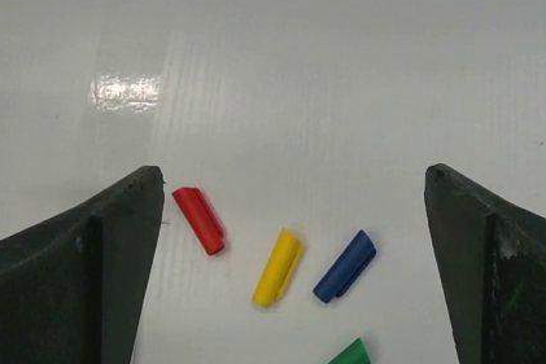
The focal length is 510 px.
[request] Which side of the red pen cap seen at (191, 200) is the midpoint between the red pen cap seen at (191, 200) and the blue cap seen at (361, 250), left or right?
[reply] Right
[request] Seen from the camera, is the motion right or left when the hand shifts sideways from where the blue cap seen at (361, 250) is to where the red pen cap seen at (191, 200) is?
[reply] Left
